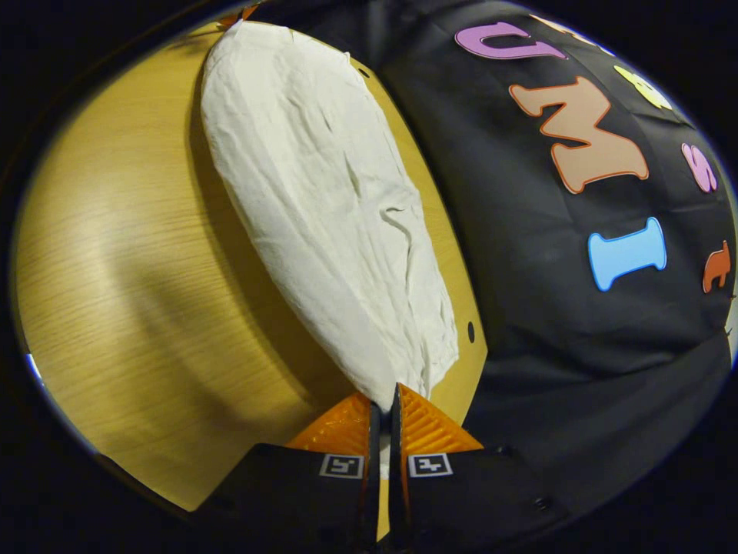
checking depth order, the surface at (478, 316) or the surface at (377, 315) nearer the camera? surface at (377, 315)
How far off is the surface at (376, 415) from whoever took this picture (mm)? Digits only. 98
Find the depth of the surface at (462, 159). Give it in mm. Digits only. 580
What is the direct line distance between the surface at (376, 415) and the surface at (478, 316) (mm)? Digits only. 648
